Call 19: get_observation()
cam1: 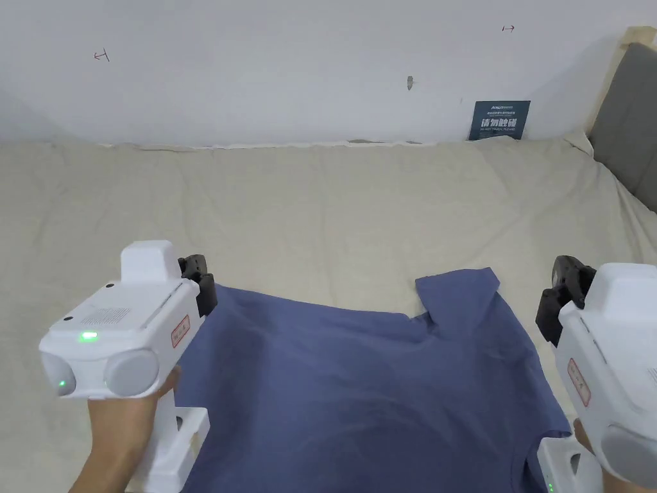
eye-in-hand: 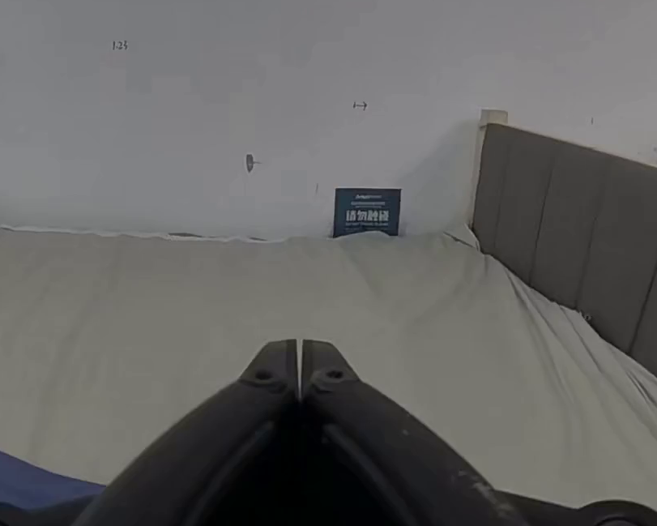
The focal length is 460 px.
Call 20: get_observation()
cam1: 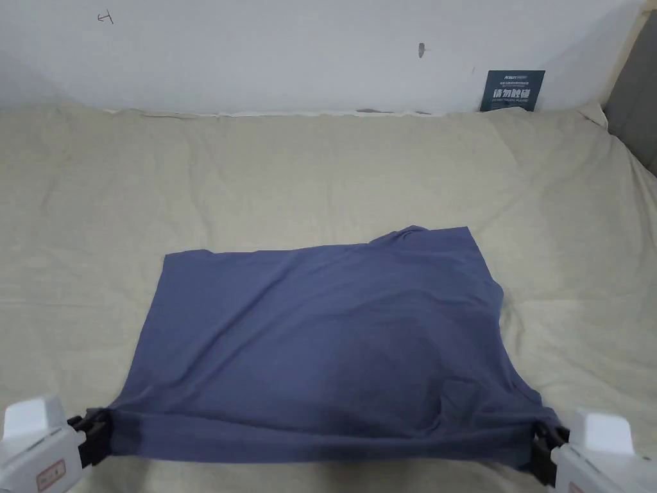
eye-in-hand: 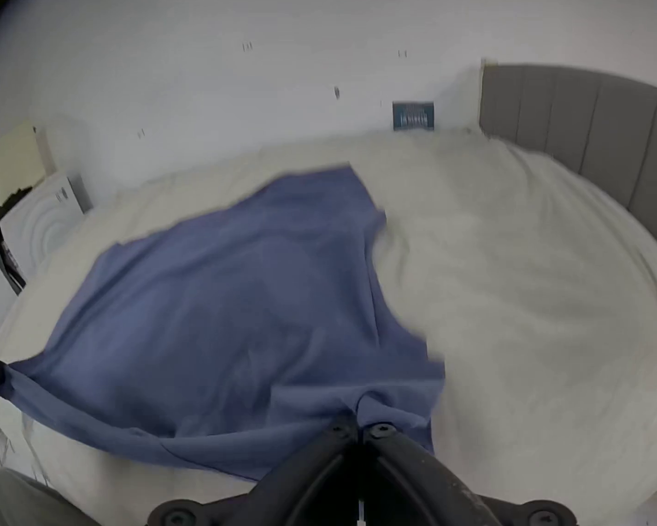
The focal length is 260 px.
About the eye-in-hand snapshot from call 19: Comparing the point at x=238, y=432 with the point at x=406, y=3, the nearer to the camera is the point at x=238, y=432.
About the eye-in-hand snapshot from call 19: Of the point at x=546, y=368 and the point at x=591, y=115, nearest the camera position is the point at x=546, y=368.
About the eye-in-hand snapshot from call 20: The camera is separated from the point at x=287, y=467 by 6 centimeters.
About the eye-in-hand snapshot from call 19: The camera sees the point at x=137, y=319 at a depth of 70 centimeters.
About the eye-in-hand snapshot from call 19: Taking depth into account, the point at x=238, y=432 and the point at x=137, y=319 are 68 centimeters apart.
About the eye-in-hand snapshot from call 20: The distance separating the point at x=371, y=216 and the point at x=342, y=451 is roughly 32 centimeters.
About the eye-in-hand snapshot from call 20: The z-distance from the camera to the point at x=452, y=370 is 19 centimeters.
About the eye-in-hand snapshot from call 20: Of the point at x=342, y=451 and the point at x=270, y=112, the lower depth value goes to the point at x=342, y=451.
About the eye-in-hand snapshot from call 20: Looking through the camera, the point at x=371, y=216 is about 36 centimeters away.
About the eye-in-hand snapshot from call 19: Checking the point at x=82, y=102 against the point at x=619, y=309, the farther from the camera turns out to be the point at x=82, y=102.
